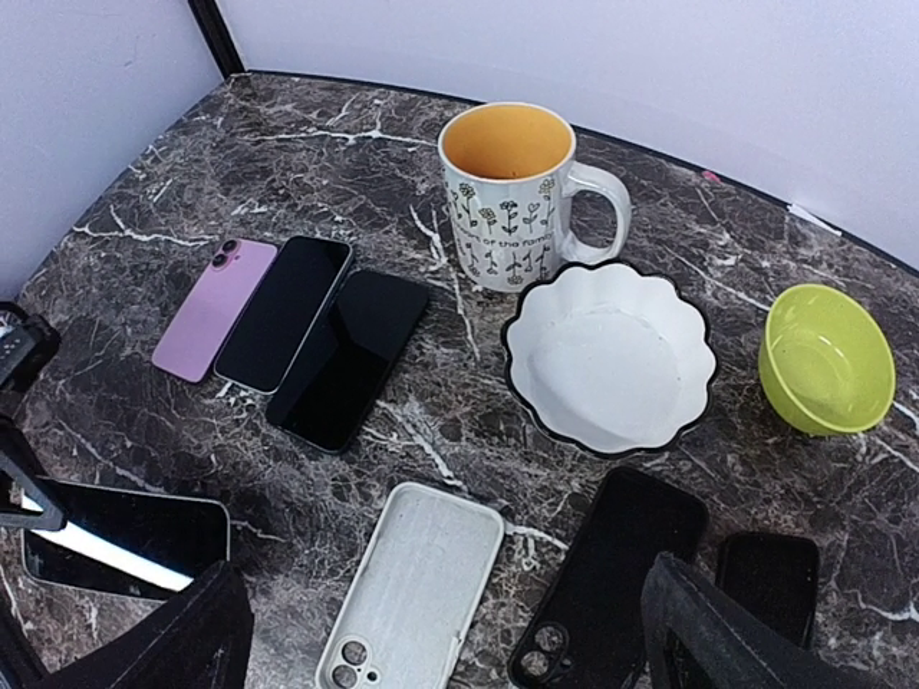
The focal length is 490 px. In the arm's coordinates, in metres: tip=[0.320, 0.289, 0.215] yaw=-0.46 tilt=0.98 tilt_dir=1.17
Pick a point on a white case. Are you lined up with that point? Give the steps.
White case: at (418, 589)
Spot straight below the gripper: (483, 604)
Offset right in the image ≈ -0.039 m
Offset up in the image ≈ 0.010 m
Image right, in the arm's axes = (cos(yaw), sin(yaw)) = (cos(-0.46), sin(-0.46)) = (0.896, -0.444)
Image up, in the arm's axes = (-sin(yaw), cos(yaw)) = (0.444, 0.896)
Move = offset right · image right + offset up · image up = -0.039 · (0.896, -0.444) + 0.010 · (0.444, 0.896) = (-0.031, 0.026) m
New position = tip + move = (0.320, 0.289) + (-0.031, 0.026) = (0.289, 0.315) m
Distance to move = √((-0.031)² + 0.026²) = 0.040 m
Lined up (within 0.02 m)? 0.040 ≥ 0.02, so no
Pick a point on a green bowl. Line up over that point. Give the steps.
Green bowl: at (829, 358)
Spot straight below the gripper: (483, 604)
Offset right in the image ≈ 0.274 m
Offset up in the image ≈ 0.139 m
Image right, in the arm's axes = (cos(yaw), sin(yaw)) = (cos(-0.46), sin(-0.46)) = (0.896, -0.444)
Image up, in the arm's axes = (-sin(yaw), cos(yaw)) = (0.444, 0.896)
Move = offset right · image right + offset up · image up = 0.274 · (0.896, -0.444) + 0.139 · (0.444, 0.896) = (0.307, 0.003) m
New position = tip + move = (0.320, 0.289) + (0.307, 0.003) = (0.627, 0.292) m
Distance to move = √(0.307² + 0.003²) = 0.307 m
Already lined up (within 0.02 m)? 0.307 ≥ 0.02, so no
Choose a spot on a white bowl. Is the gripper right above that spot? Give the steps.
White bowl: at (610, 358)
Spot straight below the gripper: (483, 604)
Offset right in the image ≈ 0.094 m
Offset up in the image ≈ 0.156 m
Image right, in the arm's axes = (cos(yaw), sin(yaw)) = (cos(-0.46), sin(-0.46)) = (0.896, -0.444)
Image up, in the arm's axes = (-sin(yaw), cos(yaw)) = (0.444, 0.896)
Move = offset right · image right + offset up · image up = 0.094 · (0.896, -0.444) + 0.156 · (0.444, 0.896) = (0.153, 0.098) m
New position = tip + move = (0.320, 0.289) + (0.153, 0.098) = (0.473, 0.387) m
Distance to move = √(0.153² + 0.098²) = 0.182 m
Lined up (within 0.02 m)? 0.182 ≥ 0.02, so no
